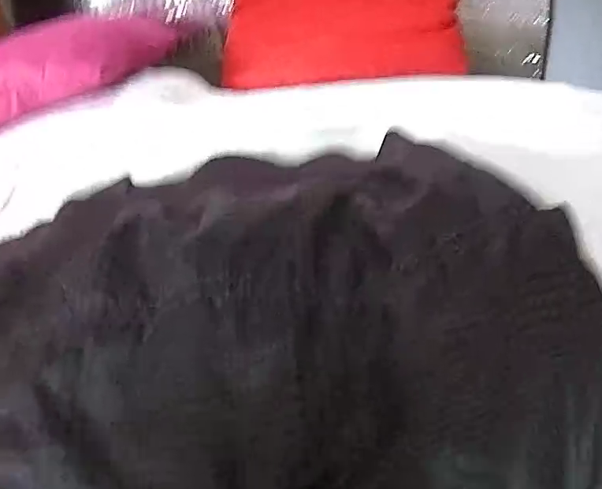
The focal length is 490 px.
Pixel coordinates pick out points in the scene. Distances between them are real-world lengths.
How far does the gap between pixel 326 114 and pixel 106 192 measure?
242 millimetres

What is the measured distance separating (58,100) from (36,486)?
1.938 feet

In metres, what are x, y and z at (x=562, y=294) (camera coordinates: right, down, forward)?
(0.083, 0.013, 0.139)

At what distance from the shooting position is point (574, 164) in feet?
1.144

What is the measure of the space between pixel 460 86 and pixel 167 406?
1.888 ft

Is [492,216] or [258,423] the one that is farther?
[492,216]

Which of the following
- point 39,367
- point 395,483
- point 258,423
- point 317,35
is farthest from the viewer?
point 317,35

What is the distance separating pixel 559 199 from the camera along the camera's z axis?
11.86 inches

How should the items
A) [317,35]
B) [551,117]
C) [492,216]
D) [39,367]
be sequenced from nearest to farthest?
1. [39,367]
2. [492,216]
3. [551,117]
4. [317,35]

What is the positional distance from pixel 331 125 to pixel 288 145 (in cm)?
5.6

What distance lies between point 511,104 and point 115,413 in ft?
1.690

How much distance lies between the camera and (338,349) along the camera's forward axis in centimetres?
13.9

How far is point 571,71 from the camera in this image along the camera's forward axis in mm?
891

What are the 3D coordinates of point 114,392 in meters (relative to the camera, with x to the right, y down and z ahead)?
(-0.060, 0.042, 0.140)

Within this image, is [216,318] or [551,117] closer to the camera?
[216,318]

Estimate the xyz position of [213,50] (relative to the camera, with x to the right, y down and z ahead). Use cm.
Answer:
(-20.2, -41.6, 97.0)

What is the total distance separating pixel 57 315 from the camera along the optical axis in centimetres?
16.8

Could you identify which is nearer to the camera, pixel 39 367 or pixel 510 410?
pixel 510 410

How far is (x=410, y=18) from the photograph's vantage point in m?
0.724

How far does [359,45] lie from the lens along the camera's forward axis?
2.367 feet

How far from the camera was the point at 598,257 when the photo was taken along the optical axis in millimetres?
244

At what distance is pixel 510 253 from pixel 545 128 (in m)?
0.331

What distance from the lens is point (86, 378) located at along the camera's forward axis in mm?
144
